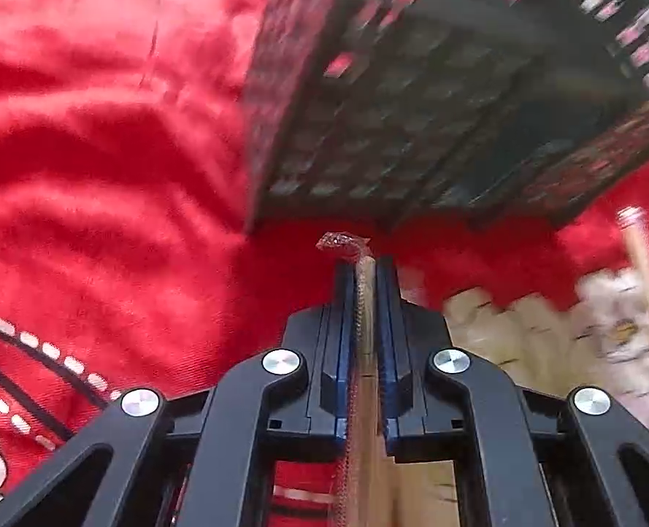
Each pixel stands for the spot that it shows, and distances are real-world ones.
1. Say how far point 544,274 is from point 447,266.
60 mm.
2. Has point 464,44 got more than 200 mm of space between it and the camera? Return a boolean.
False
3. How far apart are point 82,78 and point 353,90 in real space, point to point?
122 mm.
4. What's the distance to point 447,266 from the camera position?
184 mm.
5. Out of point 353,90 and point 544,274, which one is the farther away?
Point 544,274.
